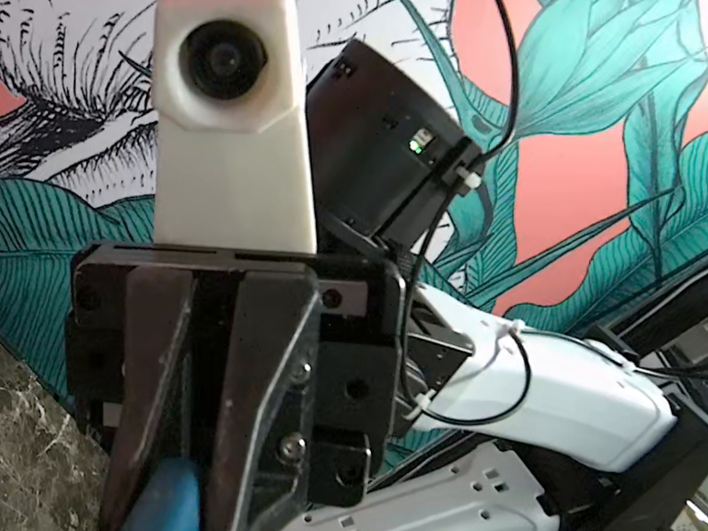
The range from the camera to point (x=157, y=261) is 17.4 cm.
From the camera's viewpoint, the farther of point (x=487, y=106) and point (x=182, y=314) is point (x=487, y=106).
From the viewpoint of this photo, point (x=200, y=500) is 11.9 cm away.
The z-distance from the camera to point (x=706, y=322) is 81.3 cm.
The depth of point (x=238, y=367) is 14.6 cm.
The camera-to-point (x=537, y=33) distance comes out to 68.2 cm.
